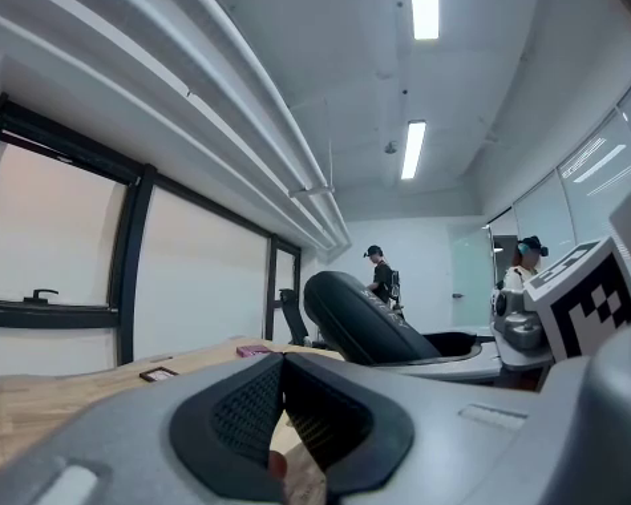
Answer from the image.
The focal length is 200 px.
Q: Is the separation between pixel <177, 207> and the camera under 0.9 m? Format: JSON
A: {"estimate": false}
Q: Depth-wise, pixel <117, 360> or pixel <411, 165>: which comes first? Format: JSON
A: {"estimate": "pixel <117, 360>"}
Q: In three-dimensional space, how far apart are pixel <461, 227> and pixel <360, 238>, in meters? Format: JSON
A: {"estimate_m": 2.12}
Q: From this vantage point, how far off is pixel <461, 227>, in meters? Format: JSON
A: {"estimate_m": 3.76}
